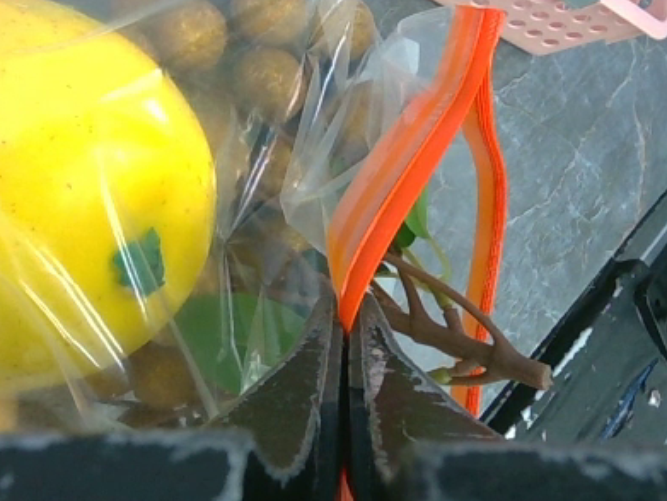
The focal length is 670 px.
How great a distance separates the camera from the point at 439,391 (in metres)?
0.093

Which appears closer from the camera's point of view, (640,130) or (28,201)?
(28,201)

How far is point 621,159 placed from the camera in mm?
451

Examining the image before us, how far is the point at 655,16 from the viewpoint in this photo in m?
0.342

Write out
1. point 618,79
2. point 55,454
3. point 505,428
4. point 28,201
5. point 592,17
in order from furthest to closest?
point 618,79, point 592,17, point 28,201, point 505,428, point 55,454

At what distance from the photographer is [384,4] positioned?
0.332 metres

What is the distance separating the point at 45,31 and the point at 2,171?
0.097 ft

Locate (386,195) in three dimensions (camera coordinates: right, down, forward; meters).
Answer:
(0.010, -0.011, 0.126)

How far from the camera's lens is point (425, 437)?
0.251 feet

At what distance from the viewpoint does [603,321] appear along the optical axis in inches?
16.70

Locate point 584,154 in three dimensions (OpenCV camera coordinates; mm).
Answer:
(163, -63, 425)

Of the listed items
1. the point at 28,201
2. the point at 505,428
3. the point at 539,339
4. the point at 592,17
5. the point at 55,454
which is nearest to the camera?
the point at 55,454

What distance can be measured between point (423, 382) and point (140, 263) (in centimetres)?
5.7

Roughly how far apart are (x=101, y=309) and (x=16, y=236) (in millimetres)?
19

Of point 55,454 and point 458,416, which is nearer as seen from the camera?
point 55,454

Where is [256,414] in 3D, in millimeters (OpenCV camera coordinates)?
(-10, 21, 85)

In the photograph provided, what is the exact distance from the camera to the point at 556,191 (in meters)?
0.406

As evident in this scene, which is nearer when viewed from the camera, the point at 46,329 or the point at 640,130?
the point at 46,329

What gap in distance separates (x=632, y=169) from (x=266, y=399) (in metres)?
0.434

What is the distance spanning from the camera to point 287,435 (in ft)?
0.254

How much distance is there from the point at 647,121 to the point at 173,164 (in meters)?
0.442

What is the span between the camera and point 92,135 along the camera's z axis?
0.375 ft
